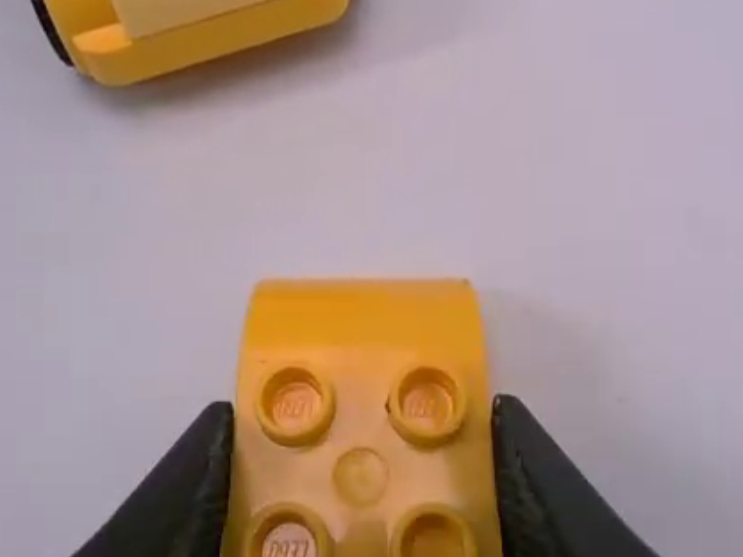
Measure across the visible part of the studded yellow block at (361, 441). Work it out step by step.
Real size: about 3.0 cm
Edges: (236, 441), (490, 441)
Size in the image = 490 - 236 = 254 px
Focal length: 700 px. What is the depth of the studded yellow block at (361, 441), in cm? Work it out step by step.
Depth = focal length * real size / size in the image = 700 * 3.0 / 254 = 8.3 cm
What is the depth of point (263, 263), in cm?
12.1
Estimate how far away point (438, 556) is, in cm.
7.8
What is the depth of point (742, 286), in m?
0.114
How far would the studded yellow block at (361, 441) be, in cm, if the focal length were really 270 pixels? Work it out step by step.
Depth = focal length * real size / size in the image = 270 * 3.0 / 254 = 3.2 cm
